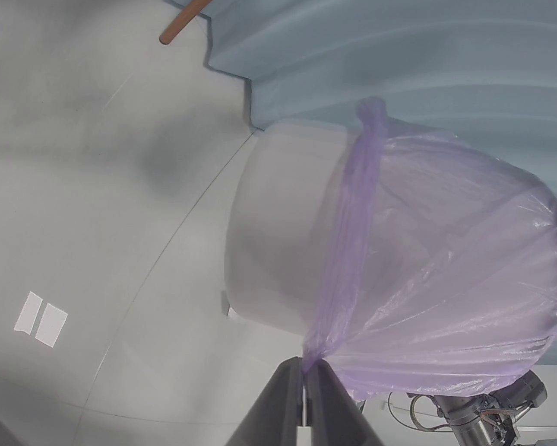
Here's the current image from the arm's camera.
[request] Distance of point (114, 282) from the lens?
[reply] Looks like 33.4 cm.
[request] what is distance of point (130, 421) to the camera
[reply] Approximately 30.0 cm.
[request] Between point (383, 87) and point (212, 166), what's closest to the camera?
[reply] Looks like point (383, 87).
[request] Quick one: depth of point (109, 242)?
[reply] 33.2 cm.
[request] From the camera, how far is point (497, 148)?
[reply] The depth is 34.7 cm.
